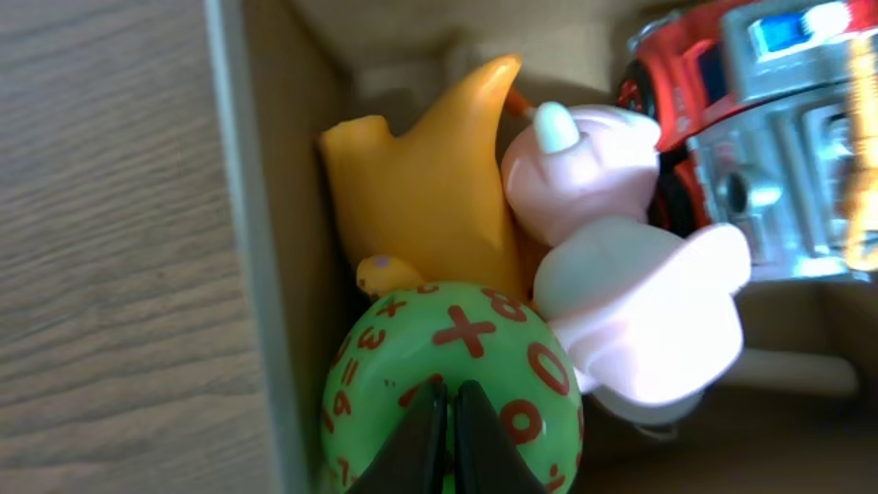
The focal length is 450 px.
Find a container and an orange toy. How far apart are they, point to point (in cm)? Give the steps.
Container: at (324, 62), depth ≈ 17.8 cm
Orange toy: at (421, 213), depth ≈ 13.8 cm
Gap in the image plane ≈ 7.6 cm
Depth gap = 17.8 − 13.8 = 4.0 cm
Straight-line distance = √(gap in the image plane² + depth gap²) = √(7.6² + 4.0²) = 8.6 cm
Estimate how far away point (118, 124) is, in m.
0.21
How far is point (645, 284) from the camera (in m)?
0.11
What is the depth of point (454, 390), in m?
0.09
